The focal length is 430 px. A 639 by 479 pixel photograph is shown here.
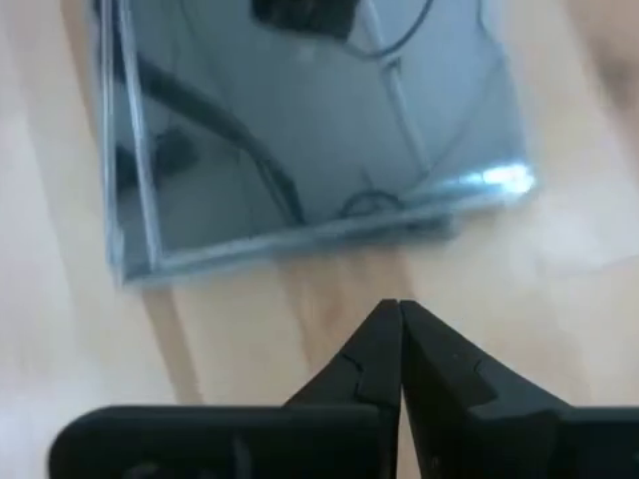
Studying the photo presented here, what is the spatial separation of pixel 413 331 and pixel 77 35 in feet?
0.65

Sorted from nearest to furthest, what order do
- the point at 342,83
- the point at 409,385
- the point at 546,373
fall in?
the point at 409,385
the point at 546,373
the point at 342,83

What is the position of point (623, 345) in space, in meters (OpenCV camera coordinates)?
(0.103, 0.036, 0.137)

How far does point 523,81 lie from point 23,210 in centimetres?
21.0

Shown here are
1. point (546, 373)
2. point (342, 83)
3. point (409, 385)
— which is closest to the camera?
point (409, 385)

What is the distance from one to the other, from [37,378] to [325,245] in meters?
0.13

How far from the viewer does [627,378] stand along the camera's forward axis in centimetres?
13.6

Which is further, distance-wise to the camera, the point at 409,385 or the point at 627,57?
the point at 627,57

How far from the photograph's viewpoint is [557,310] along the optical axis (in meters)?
0.14

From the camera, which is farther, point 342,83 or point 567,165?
point 342,83

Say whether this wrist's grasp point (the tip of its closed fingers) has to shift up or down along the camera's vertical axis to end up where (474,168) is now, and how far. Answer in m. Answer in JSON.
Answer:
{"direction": "up", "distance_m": 0.045}

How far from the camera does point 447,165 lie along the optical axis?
156mm

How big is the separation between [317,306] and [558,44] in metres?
0.13

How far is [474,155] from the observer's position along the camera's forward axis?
0.15m

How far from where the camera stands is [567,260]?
0.14 m

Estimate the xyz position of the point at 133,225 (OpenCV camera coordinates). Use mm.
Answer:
(-75, -6, 180)

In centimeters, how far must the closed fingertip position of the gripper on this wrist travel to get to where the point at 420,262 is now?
5.1

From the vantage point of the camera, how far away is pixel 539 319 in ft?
0.47

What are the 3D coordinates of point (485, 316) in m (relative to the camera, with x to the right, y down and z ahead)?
(0.059, 0.027, 0.148)

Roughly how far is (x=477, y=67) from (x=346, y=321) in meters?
0.11

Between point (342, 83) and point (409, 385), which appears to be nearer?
point (409, 385)

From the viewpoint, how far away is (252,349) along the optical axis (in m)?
0.17

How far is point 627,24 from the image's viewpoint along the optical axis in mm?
147

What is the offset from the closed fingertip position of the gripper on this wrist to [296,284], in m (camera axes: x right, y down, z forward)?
(-0.028, -0.002, 0.056)

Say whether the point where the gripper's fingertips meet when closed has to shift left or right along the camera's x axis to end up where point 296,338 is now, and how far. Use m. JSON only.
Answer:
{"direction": "left", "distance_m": 0.028}

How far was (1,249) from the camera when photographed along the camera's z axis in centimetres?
19.3

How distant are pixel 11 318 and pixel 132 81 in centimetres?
11.1
